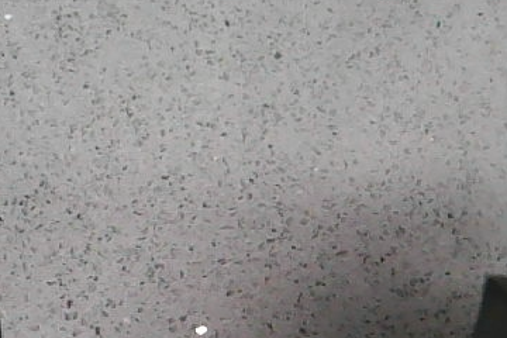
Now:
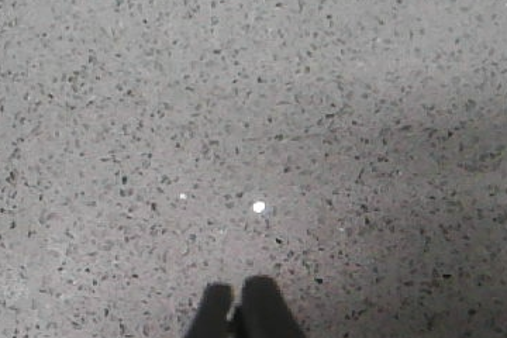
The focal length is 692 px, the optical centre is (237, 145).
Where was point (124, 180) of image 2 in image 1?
[69, 304]
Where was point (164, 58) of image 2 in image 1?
[113, 183]
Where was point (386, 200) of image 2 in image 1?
[323, 324]
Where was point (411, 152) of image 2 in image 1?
[347, 277]
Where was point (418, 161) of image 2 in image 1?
[354, 285]
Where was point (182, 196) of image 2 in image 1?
[126, 320]
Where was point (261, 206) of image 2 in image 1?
[203, 329]
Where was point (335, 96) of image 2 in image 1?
[276, 221]
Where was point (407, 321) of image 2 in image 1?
out of view
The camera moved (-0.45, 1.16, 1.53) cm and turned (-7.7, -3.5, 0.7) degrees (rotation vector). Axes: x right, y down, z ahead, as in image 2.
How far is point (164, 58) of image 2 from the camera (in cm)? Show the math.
In image 1: (113, 183)
Lens distortion: small
With the camera's turn undone = (113, 183) rotated by (7.7, 3.5, -0.7) degrees = (156, 91)
Disparity in y = 91 - 58 = 33 px
Pixels from centre = 91 - 145 = -54 px
Depth = (focal length · move down - pixels from centre · move ahead) / disparity = (692 · 1.16 - (-54) · 1.53) / 33 = (802.72 - (-82.62)) / 33 = 885.34 / 33 = 26.8 cm
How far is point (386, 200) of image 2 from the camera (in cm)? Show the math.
In image 1: (323, 324)
Lens distortion: small
With the camera's turn undone = (323, 324) rotated by (7.7, 3.5, -0.7) degrees = (365, 227)
Disparity in y = 227 - 200 = 27 px
Pixels from centre = 227 - 145 = 82 px
Depth = (focal length · move down - pixels from centre · move ahead) / disparity = (692 · 1.16 - 82 · 1.53) / 27 = (802.72 - 125.46) / 27 = 677.26 / 27 = 25.1 cm
